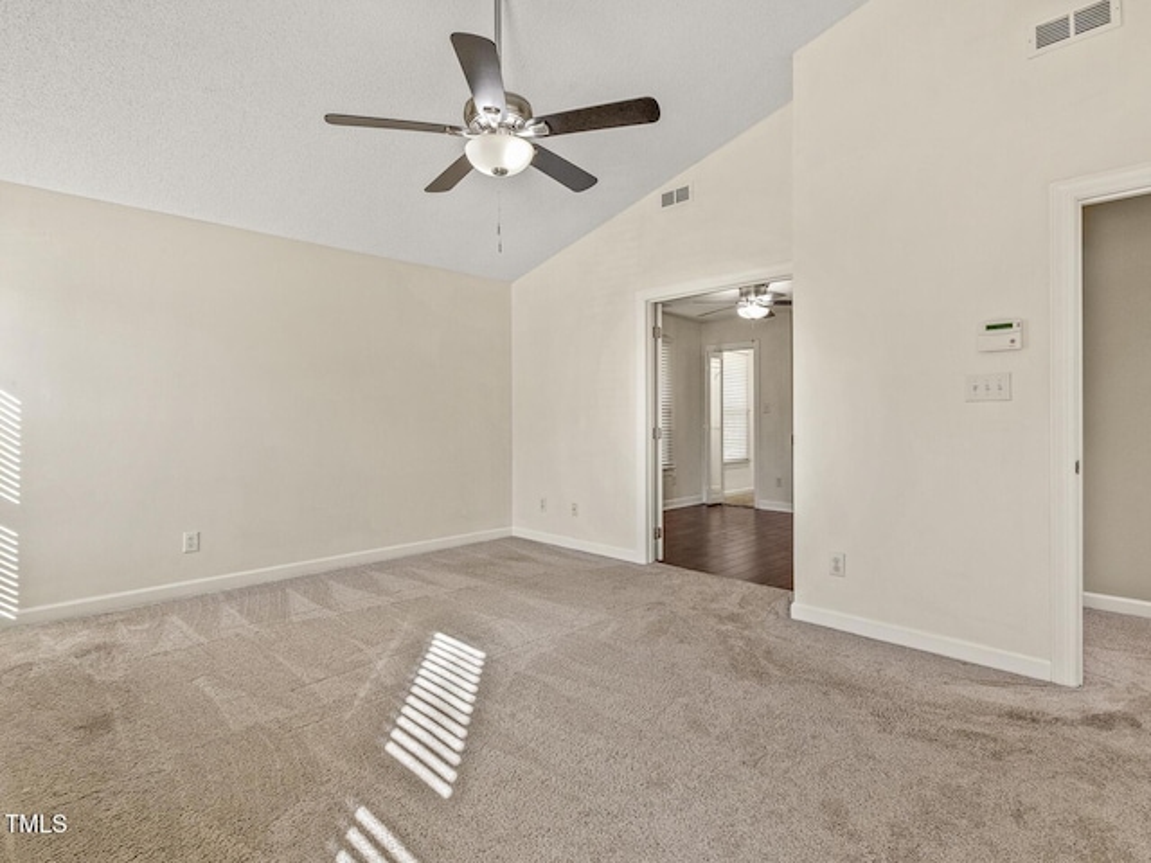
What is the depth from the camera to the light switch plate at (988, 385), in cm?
276.2
